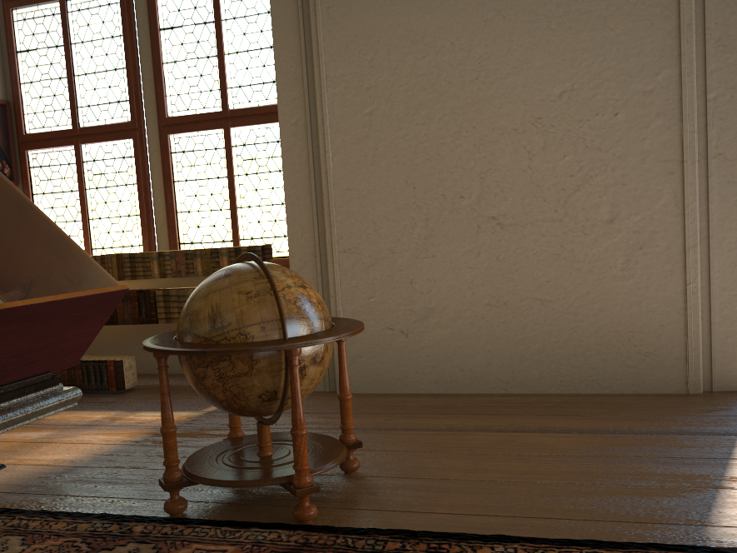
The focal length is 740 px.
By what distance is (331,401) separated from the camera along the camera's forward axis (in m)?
6.65

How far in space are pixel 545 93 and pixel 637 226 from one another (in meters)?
1.34

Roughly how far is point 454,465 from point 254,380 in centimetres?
152

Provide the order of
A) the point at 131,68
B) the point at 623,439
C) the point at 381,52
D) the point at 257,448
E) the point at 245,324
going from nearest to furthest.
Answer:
the point at 245,324 < the point at 257,448 < the point at 623,439 < the point at 381,52 < the point at 131,68

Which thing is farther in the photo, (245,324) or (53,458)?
(53,458)

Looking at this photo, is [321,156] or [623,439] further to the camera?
[321,156]

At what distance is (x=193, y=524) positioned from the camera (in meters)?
3.91

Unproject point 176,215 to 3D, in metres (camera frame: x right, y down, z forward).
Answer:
(-2.17, -0.69, 8.42)

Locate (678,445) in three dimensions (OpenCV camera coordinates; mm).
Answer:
(2022, 1101, 4775)

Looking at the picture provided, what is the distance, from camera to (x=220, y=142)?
8195 mm

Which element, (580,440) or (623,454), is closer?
(623,454)

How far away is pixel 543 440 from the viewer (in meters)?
5.06

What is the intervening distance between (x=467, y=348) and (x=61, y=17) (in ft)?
19.7

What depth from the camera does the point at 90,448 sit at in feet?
18.5

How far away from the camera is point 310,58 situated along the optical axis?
690cm

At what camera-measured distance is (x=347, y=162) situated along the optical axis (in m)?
6.78

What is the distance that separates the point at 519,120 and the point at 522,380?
225 centimetres

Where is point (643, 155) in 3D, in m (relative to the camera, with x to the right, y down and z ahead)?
(2.25, -0.99, 6.06)

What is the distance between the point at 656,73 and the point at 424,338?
9.63 ft

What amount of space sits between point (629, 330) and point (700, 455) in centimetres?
178

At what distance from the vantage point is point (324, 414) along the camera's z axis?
6.20m

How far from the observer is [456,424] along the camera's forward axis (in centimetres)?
562

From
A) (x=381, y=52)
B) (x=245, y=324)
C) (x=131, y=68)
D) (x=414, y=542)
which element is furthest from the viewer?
(x=131, y=68)
